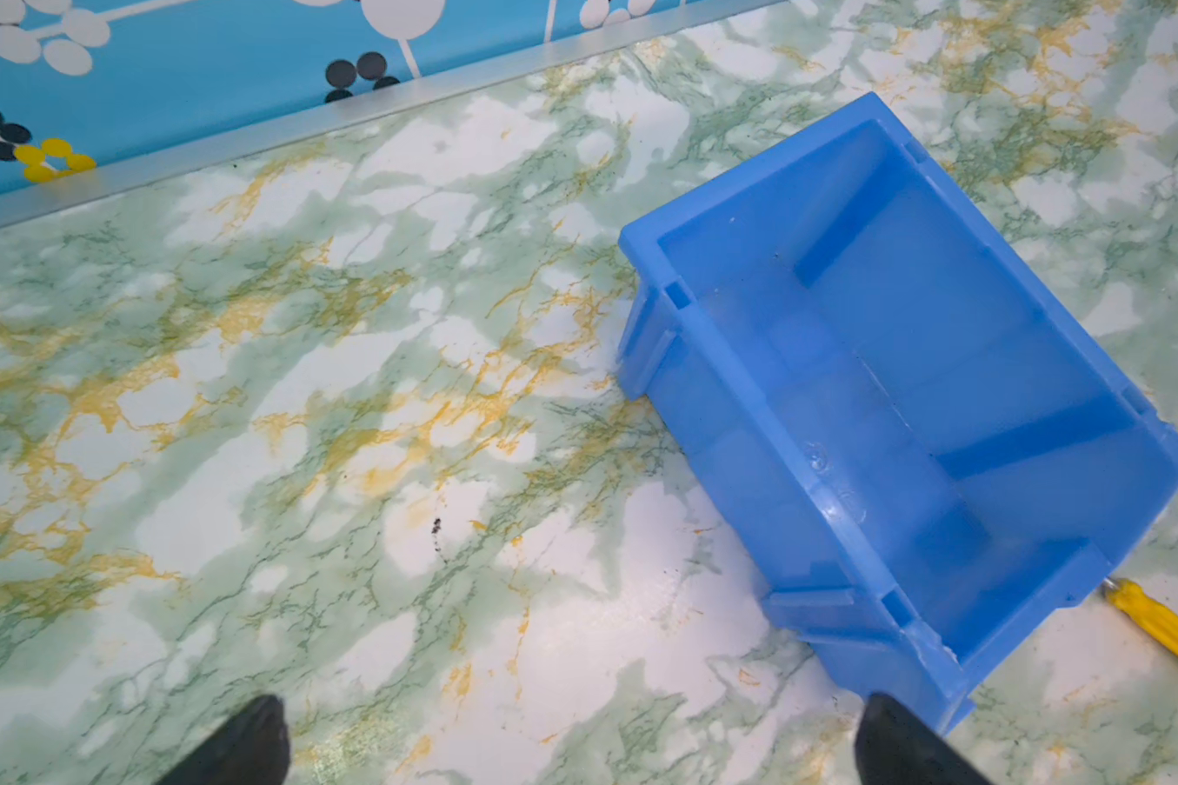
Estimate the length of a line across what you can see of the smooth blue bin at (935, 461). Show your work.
Actual size: about 25.1 cm
Edge pixels: (680, 197), (1050, 611)
Size in pixels = sqrt((1050 - 680)^2 + (611 - 197)^2) = 555 px
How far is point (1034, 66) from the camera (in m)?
0.469
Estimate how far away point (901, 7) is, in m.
0.476
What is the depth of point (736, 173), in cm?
26.4
